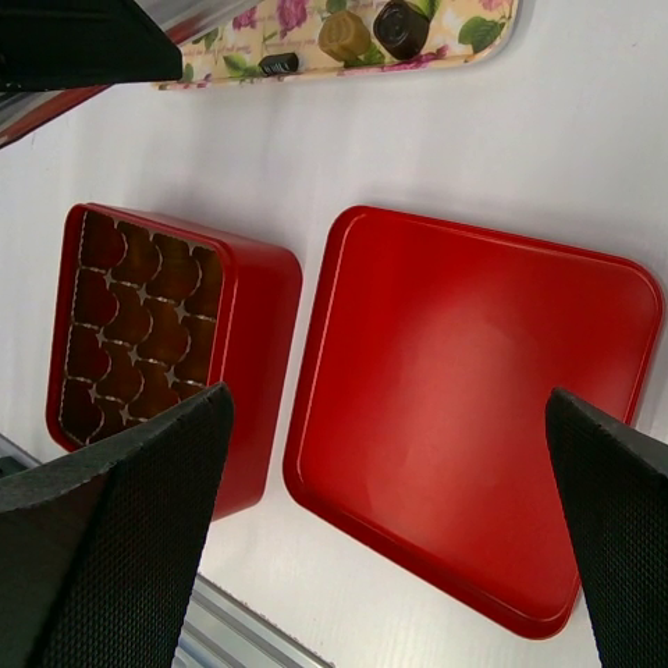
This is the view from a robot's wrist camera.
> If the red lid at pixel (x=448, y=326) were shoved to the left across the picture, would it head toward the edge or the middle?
the middle
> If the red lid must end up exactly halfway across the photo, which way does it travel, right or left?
left
